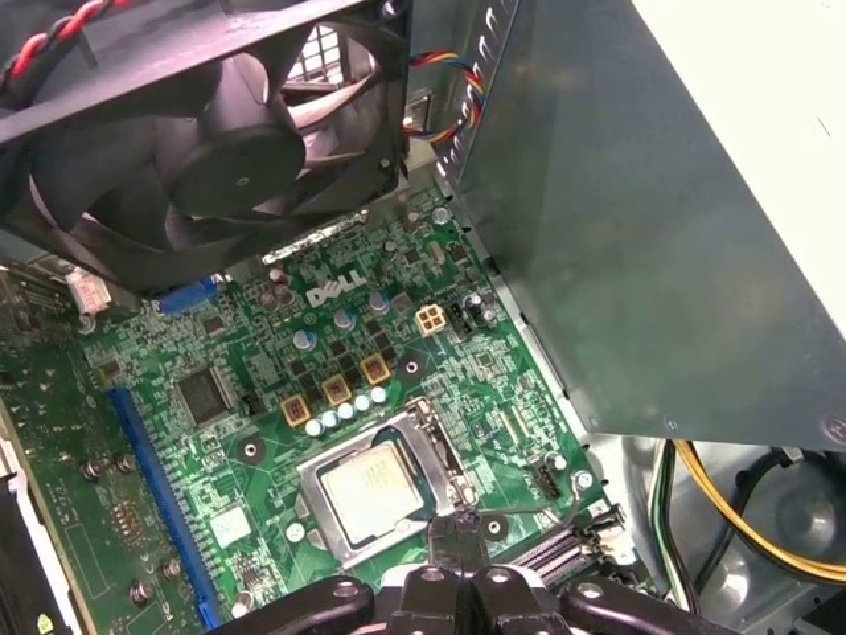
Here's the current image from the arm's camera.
Can I get the width of the cpu? Roughly is fine. Approx. 33 mm.
The green motherboard located at (237, 398) from the power supply box located at (636, 211), distance? Roughly is fine. Approx. 169 mm.
In this image, which is closer: the green motherboard or the power supply box? The power supply box.
Can you estimate how far the fan located at (212, 146) is from the cpu located at (370, 494)? Roughly is fine. Approx. 145 mm.
